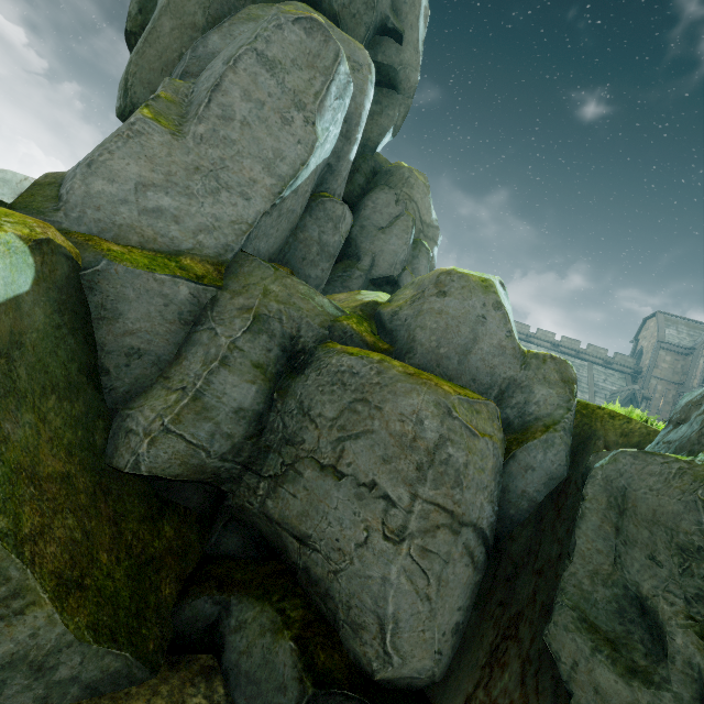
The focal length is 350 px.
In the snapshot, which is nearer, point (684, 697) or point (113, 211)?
point (684, 697)

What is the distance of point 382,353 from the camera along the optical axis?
7.50 meters

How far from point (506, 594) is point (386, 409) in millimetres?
3859

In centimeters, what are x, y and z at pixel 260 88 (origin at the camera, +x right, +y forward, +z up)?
(-223, 853, 639)

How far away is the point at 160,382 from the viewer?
21.6 feet

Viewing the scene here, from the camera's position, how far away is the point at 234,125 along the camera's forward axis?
27.4 feet

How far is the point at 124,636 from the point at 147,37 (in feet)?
49.2

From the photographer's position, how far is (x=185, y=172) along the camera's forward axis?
7.91 m

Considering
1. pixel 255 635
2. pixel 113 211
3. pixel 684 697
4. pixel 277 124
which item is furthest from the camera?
pixel 277 124

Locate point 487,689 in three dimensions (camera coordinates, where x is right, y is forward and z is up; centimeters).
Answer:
(213, 552, -529)

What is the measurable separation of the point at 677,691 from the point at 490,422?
367 cm

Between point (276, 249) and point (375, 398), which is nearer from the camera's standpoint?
point (375, 398)

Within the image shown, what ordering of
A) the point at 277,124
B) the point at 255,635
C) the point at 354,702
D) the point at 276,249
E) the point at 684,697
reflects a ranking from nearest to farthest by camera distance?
the point at 684,697 < the point at 354,702 < the point at 255,635 < the point at 277,124 < the point at 276,249

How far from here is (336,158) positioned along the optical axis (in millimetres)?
11891

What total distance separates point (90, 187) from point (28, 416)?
4.76 m

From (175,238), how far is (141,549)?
6.14m

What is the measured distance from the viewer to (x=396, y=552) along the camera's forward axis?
17.3 feet

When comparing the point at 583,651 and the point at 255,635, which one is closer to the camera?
the point at 583,651

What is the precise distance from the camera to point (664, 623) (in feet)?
13.5

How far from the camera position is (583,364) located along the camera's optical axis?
42750mm

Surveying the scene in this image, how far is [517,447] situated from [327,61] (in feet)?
35.5

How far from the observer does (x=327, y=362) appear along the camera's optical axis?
22.3 feet

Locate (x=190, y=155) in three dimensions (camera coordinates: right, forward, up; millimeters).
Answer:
(-3666, 8008, 4467)
